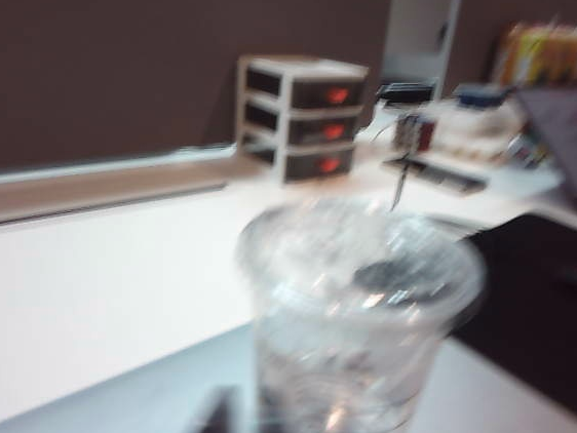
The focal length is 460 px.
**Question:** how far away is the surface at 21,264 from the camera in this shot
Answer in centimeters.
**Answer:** approximately 42.5 centimeters

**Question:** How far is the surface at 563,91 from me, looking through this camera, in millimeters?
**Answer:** approximately 775 millimeters

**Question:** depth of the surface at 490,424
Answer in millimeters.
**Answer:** approximately 265 millimeters

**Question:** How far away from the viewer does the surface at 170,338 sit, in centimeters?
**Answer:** approximately 34.5 centimeters

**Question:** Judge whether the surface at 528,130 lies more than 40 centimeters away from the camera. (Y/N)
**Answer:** Y

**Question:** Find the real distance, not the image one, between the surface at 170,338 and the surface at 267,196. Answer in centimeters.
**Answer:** approximately 31.2 centimeters

